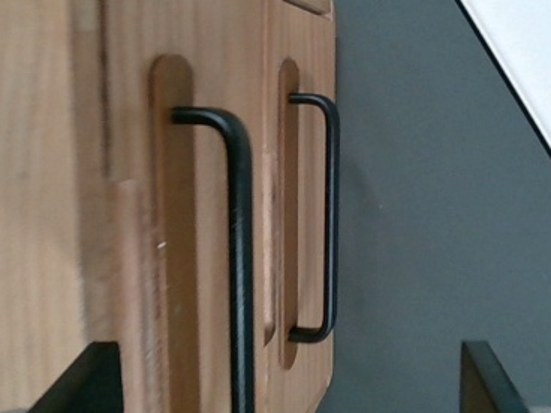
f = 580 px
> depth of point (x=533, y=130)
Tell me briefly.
I'd say 44.4 cm.
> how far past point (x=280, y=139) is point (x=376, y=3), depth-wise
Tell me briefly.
Point (x=376, y=3) is 9.9 cm farther back.
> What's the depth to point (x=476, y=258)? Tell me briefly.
I'd say 48.2 cm.
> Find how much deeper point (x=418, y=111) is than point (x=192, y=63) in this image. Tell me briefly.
That's about 21.5 cm.
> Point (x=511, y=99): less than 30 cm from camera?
no
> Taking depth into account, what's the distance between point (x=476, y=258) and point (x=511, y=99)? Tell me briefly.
~13.6 cm
